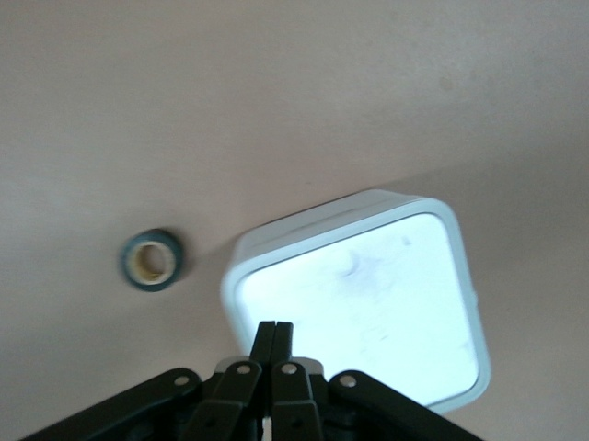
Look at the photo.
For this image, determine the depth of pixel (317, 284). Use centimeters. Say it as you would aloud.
twenty-one centimetres
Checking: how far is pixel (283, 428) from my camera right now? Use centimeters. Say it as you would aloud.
eight centimetres
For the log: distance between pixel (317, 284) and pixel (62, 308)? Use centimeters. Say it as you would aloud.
twenty-five centimetres
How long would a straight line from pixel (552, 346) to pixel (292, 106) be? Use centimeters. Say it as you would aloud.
thirty-seven centimetres
